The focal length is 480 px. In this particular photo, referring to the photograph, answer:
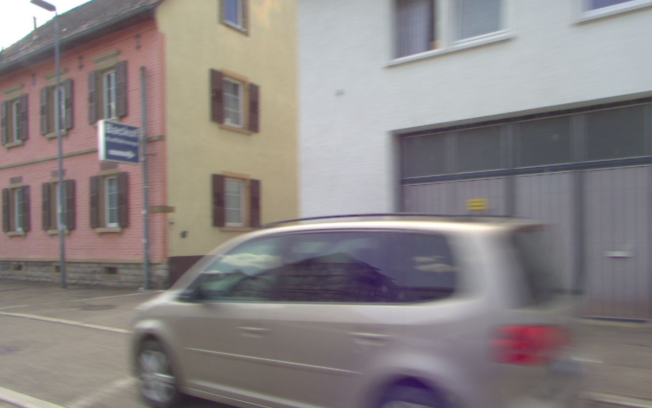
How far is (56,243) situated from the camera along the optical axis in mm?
16844

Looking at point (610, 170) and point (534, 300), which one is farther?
point (610, 170)

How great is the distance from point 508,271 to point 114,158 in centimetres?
1250

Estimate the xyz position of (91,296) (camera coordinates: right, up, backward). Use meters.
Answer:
(-6.21, -2.38, -13.15)

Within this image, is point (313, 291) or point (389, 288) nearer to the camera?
point (389, 288)

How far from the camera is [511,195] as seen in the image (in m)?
8.12

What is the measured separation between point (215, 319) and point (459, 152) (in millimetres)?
6230

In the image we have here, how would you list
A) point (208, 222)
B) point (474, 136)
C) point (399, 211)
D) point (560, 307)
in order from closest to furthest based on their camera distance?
point (560, 307) < point (474, 136) < point (399, 211) < point (208, 222)

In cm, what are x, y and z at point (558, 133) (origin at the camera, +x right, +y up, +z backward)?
(388, 113, -777)

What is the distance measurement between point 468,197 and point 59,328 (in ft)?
25.1

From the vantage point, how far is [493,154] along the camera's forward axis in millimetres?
8375

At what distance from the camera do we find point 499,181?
27.0 feet

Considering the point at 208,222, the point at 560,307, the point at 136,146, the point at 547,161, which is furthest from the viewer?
the point at 208,222

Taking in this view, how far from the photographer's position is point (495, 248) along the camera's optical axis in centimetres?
263

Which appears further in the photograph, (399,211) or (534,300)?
(399,211)

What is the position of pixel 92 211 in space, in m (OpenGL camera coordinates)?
(-7.19, -0.25, -15.54)

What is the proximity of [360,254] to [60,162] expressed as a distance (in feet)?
54.2

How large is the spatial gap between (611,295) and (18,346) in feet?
30.0

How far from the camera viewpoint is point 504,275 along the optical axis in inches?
100

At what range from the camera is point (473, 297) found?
258 cm

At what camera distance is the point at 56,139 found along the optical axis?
674 inches

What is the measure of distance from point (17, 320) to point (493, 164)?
9628mm

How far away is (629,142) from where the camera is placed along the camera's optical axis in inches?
279
